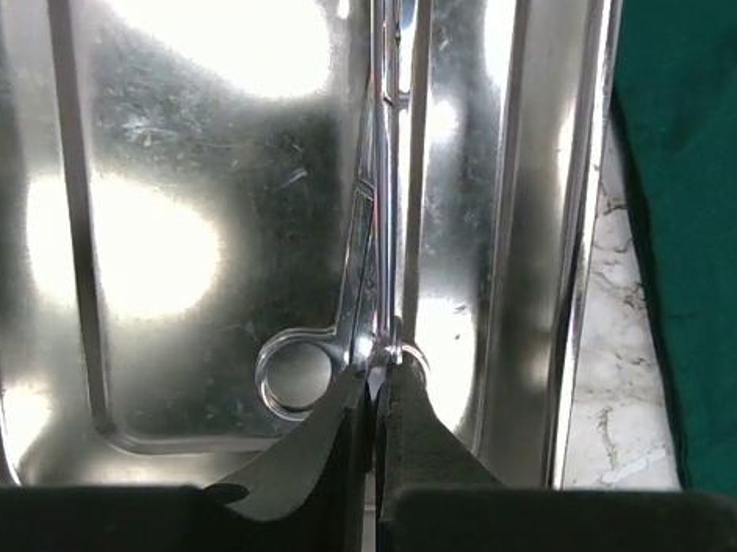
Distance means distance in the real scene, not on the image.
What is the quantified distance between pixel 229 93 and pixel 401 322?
3.08 inches

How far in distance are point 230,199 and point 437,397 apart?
87 millimetres

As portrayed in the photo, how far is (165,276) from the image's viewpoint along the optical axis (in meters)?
0.173

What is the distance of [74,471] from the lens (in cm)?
18.2

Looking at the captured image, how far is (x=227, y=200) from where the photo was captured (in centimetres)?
17.0

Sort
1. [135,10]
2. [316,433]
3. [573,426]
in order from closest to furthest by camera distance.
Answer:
1. [316,433]
2. [135,10]
3. [573,426]

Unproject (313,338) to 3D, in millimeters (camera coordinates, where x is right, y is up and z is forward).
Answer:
(-16, -19, 182)

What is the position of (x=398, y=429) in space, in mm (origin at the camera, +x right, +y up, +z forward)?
(5, -25, 99)

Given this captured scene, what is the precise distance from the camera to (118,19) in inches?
6.15

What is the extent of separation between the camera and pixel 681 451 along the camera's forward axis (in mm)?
211

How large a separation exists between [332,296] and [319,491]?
10.9 cm

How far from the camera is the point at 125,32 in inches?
6.19

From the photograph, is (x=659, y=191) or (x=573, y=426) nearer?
(x=659, y=191)

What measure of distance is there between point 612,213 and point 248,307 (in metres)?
0.115

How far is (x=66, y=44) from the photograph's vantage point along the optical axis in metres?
0.156

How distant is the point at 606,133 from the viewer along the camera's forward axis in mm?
181

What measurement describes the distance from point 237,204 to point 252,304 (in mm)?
29

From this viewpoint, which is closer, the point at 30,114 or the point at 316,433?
the point at 316,433

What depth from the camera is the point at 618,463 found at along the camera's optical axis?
21.1cm

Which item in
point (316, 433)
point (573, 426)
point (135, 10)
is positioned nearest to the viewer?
point (316, 433)

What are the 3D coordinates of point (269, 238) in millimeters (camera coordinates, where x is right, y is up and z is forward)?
(-27, 10, 174)
